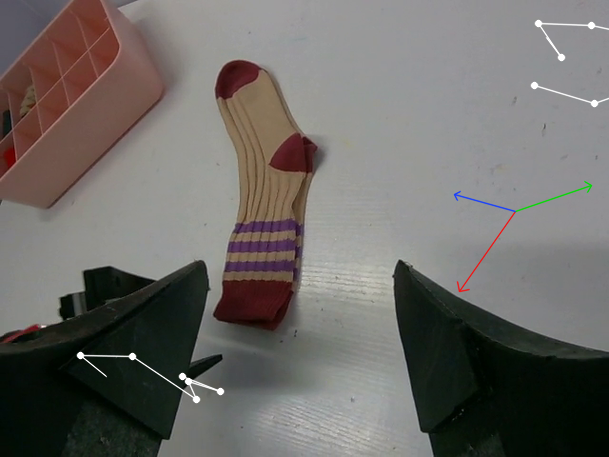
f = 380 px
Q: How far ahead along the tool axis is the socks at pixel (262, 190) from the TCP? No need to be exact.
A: about 199 millimetres
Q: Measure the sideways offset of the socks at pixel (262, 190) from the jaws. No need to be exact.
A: 49 millimetres left
